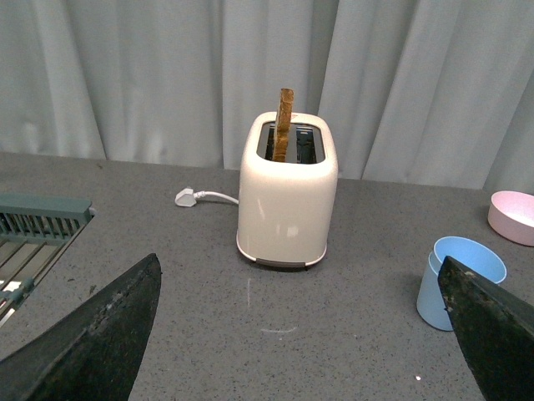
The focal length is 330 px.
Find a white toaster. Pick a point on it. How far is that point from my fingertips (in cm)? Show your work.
Where the fingertips would meet: pixel (300, 266), depth: about 10.2 cm
White toaster: pixel (286, 198), depth: about 41.4 cm
Ahead = object depth - fingertip depth = 41.4 - 10.2 = 31.2 cm
Right of the fingertips: about 1.4 cm
Down from the fingertips: about -2.7 cm
Straight-line distance = sqrt(ahead^2 + right^2 + down^2) = sqrt(31.2^2 + 1.4^2 + (-2.7)^2) = 31.3 cm
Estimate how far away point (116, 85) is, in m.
0.671
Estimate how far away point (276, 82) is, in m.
0.628
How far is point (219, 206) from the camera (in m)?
0.617
